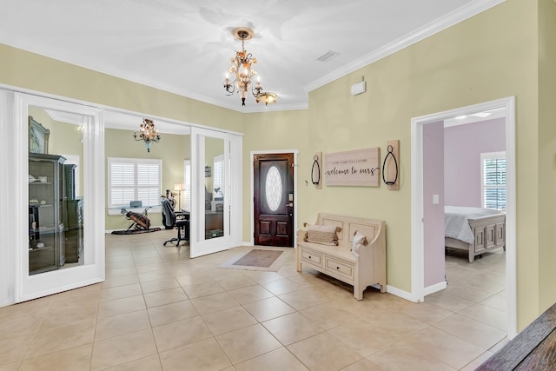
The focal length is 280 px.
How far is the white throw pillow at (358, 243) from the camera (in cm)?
342.8
